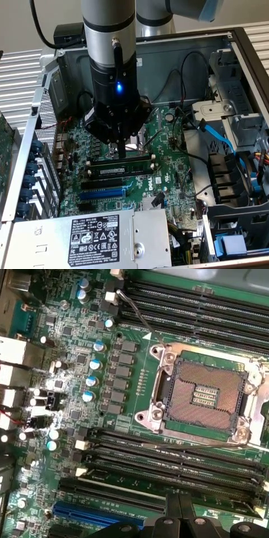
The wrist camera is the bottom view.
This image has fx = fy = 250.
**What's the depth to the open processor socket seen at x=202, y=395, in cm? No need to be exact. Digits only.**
20

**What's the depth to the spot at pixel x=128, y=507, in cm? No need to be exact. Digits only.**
21

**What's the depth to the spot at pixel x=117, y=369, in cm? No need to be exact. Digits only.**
21

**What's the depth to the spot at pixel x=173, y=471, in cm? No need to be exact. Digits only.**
20

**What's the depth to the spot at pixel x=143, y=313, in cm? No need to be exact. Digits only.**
21

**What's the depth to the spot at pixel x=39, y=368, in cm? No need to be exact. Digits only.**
22

